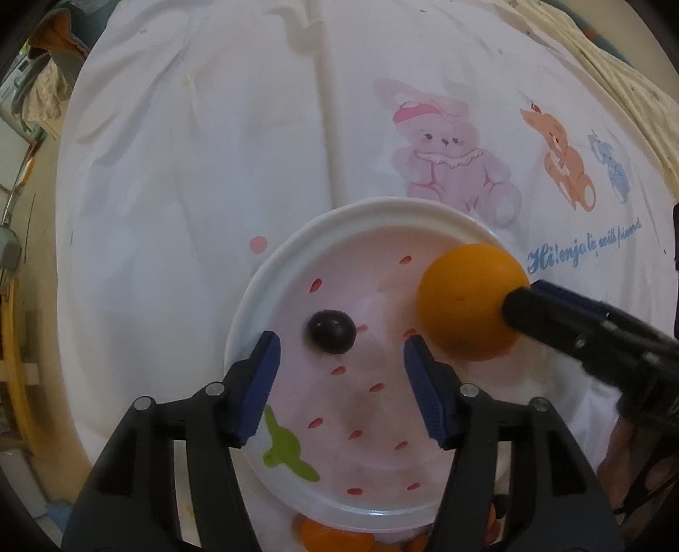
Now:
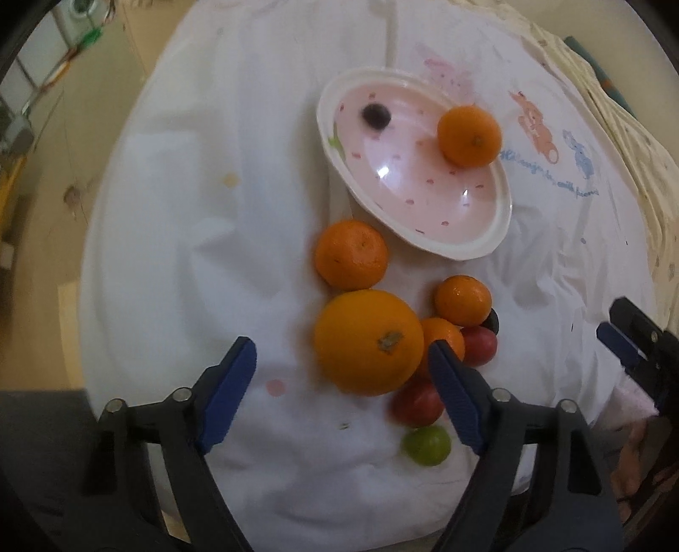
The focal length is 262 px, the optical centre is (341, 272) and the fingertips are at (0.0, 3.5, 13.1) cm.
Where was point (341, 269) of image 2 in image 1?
out of view
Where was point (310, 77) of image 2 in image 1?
[214, 291]
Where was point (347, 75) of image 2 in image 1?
[269, 269]
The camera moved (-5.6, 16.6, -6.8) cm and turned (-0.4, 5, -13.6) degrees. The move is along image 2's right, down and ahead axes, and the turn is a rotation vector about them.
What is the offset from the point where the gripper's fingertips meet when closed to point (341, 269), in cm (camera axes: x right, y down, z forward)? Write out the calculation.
Match in image 1: out of view, so can't triangulate
Estimated depth ≈ 14.9 cm
Right of the camera = (x − centre x) × depth / focal length = (341 − 341) × 14.9 / 262 = 0.0 cm
Down from the camera = (y − centre y) × depth / focal length = (269 − 272) × 14.9 / 262 = -0.2 cm
Offset = (right, down, depth) − fingertips = (0.0, -0.2, 14.9) − (0.0, 3.5, 13.1) = (0.0, -3.7, 1.8) cm
Between the fingers? no
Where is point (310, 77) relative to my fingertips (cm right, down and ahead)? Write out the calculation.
Match in image 1: (214, 291)
Lens distortion: too large to triangulate
Estimated depth ≈ 18.9 cm
Right of the camera ≈ -2.8 cm
Down from the camera ≈ -17.7 cm
Offset = (right, down, depth) − fingertips = (-2.8, -17.7, 18.9) − (0.0, 3.5, 13.1) = (-2.8, -21.2, 5.8) cm
Between the fingers? no
